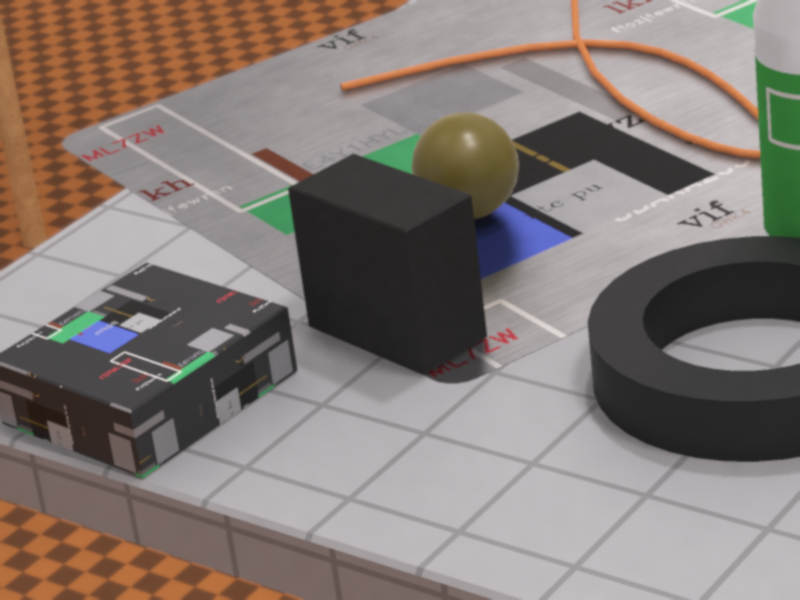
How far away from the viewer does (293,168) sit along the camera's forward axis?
1.102 metres

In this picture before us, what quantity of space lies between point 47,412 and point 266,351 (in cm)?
8.1

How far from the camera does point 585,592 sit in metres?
0.814

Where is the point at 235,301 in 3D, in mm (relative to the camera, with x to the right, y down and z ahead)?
(-60, 1, 946)

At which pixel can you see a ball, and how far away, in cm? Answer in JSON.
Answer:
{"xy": [469, 159], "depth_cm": 101.5}

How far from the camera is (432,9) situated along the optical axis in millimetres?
1236

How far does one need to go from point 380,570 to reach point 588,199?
25.3cm

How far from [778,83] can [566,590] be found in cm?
22.2

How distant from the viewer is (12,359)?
0.928 meters

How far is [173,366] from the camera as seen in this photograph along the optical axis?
0.910m

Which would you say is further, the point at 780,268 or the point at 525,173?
the point at 525,173

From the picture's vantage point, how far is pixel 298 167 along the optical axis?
110.3cm

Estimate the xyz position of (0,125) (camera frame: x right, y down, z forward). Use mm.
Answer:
(-450, -196, 2918)

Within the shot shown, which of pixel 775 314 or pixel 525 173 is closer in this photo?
pixel 775 314

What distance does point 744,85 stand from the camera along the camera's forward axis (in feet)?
3.684

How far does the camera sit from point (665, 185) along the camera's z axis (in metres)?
1.049

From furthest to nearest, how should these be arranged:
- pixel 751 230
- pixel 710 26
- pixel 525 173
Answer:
1. pixel 710 26
2. pixel 525 173
3. pixel 751 230

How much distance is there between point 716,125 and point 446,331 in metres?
0.209
